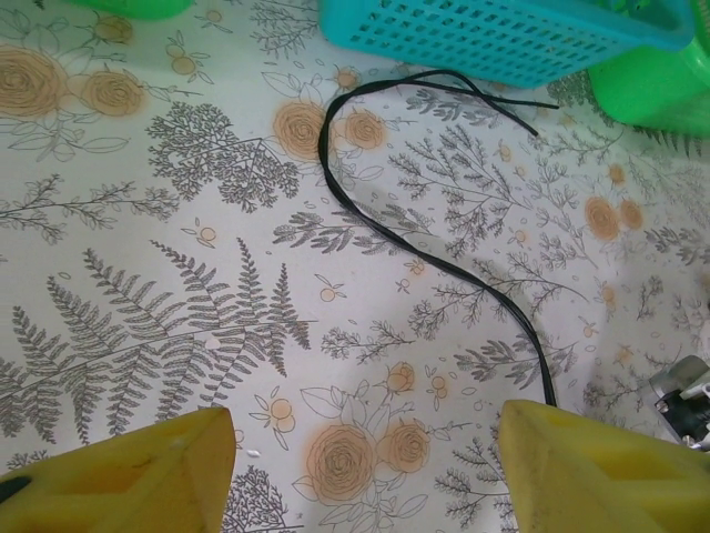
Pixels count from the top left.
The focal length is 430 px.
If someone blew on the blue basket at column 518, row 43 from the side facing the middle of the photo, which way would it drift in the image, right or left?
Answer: right
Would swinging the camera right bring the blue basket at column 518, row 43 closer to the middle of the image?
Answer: yes
